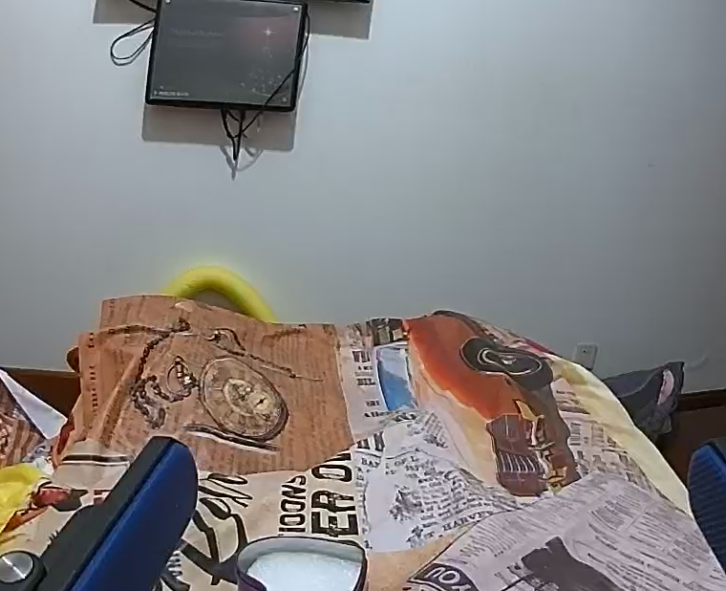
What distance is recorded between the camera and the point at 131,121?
1457 millimetres

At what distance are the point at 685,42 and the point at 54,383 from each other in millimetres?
2086

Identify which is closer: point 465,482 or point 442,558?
point 442,558

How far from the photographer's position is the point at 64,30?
1.34 m

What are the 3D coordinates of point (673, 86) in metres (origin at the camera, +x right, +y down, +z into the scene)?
(1.042, -0.714, 1.703)

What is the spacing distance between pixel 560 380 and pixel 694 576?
49.8 centimetres

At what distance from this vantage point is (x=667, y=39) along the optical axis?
65.19 inches

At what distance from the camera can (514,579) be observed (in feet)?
1.35

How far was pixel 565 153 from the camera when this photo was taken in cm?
170.2

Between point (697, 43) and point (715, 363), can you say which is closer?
point (697, 43)

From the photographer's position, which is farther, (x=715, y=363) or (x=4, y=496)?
(x=715, y=363)

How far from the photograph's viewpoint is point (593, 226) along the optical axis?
5.874ft

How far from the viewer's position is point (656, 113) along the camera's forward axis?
1722 millimetres

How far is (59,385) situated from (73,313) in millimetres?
655

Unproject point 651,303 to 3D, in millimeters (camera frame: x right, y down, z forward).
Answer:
(1024, 34, 1920)

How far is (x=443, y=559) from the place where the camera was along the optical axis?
435mm

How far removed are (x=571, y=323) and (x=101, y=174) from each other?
1533mm

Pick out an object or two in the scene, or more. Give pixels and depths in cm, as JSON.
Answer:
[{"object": "purple heart-shaped tin", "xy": [305, 590], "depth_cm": 40.0}, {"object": "bed", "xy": [537, 521], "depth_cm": 49.5}]
